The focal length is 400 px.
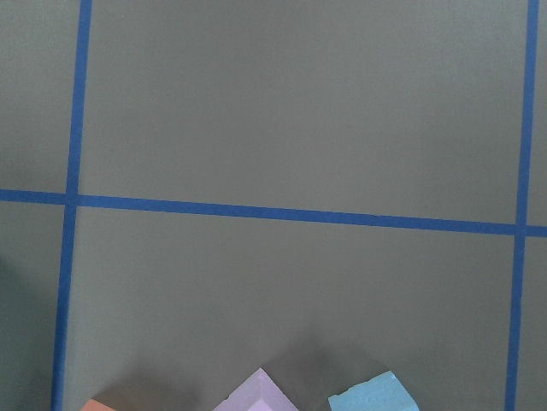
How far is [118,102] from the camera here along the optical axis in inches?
13.46

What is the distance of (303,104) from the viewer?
0.350 m

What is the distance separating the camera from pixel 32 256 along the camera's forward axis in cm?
33.7

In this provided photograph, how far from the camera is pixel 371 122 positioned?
354 millimetres

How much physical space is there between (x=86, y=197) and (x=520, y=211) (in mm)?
385

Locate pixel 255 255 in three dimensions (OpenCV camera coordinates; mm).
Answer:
(-15, 42, 348)

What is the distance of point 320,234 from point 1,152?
0.282 metres

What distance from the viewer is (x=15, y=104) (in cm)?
33.7

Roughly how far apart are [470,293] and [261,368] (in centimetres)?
19.9

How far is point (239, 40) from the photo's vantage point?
1.140ft

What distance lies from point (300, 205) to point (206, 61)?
0.494ft

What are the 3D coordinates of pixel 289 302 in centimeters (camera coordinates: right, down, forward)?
(1.4, 8.4, 34.9)

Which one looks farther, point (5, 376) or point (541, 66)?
point (541, 66)

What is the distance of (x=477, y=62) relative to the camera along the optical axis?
0.358 metres

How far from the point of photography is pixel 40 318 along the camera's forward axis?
13.28 inches

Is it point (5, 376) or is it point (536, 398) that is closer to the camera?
point (5, 376)

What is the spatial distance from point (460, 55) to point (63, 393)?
458mm

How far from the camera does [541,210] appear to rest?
36.1cm

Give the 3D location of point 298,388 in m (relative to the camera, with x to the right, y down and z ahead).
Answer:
(0.022, 0.159, 0.349)

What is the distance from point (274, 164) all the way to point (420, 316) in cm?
18.8
